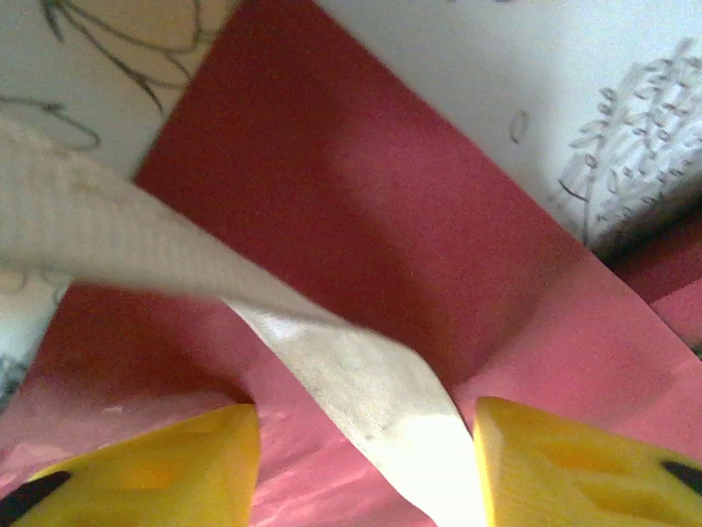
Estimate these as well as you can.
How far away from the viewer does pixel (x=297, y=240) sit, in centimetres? about 6.4 cm
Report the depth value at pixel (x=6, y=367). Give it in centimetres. about 6.2 cm
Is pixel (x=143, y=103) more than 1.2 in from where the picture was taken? yes
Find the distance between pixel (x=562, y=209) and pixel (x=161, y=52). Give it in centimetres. about 8.0 cm
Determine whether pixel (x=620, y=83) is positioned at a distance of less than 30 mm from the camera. no
